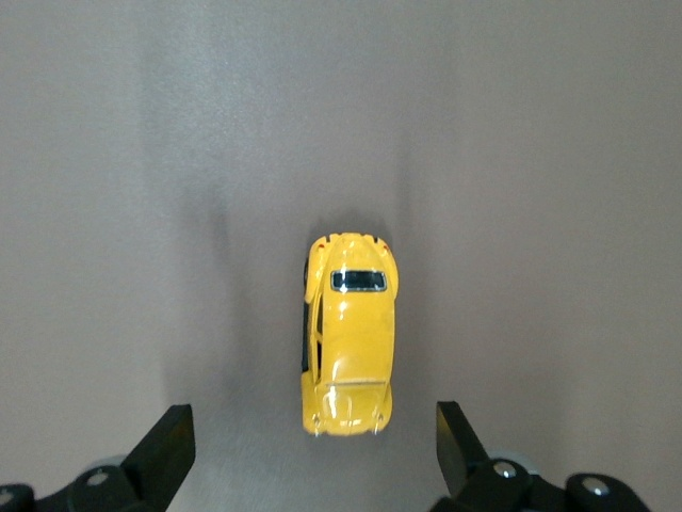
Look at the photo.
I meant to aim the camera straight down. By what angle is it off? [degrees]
11 deg
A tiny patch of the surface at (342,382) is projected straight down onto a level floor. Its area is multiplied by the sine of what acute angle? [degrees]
72 deg
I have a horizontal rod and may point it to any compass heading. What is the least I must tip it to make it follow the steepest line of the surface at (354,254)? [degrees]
38 deg
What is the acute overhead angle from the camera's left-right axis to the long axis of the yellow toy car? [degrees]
88 deg
